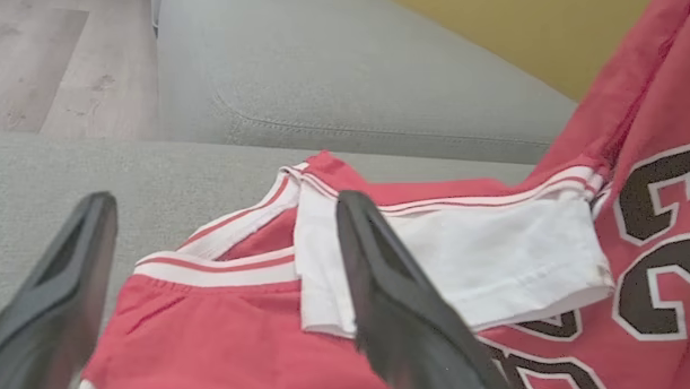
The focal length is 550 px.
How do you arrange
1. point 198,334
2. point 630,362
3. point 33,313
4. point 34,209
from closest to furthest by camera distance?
1. point 33,313
2. point 198,334
3. point 630,362
4. point 34,209

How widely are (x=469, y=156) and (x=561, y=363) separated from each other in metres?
0.447

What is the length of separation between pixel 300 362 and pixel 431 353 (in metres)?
0.150

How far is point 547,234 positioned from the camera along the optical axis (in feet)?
0.863

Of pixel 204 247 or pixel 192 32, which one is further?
pixel 192 32

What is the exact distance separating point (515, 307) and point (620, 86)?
0.392 ft

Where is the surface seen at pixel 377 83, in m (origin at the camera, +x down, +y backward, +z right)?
(-0.137, -0.697, 0.039)

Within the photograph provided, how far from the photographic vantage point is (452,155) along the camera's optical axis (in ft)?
2.210

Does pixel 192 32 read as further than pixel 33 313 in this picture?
Yes

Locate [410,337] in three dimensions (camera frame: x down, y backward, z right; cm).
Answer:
(1.9, -7.9, 0.8)

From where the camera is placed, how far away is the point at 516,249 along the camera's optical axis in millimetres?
264

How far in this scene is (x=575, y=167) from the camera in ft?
0.916

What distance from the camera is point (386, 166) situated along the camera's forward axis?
0.446 metres

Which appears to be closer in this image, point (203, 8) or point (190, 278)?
point (190, 278)

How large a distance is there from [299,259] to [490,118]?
499mm

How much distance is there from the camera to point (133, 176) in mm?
337

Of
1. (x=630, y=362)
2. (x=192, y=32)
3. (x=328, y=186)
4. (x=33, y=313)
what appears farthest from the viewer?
(x=192, y=32)

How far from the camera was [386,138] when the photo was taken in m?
0.640

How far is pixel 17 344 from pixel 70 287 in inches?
0.45

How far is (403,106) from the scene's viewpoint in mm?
666

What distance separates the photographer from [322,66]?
27.73 inches

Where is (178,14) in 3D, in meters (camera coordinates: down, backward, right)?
(-0.357, -1.037, -0.322)

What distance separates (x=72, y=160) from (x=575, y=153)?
0.292 m
